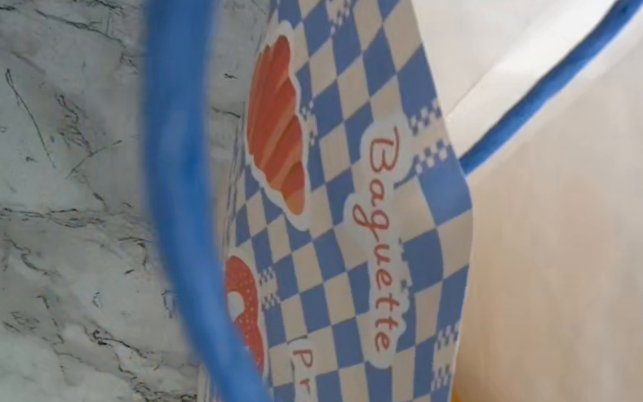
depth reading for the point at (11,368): 306 millimetres
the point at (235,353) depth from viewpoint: 73 millimetres
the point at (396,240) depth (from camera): 98 millimetres
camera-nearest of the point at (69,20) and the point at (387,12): the point at (387,12)
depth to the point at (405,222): 95 millimetres
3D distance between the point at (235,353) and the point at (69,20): 359 millimetres
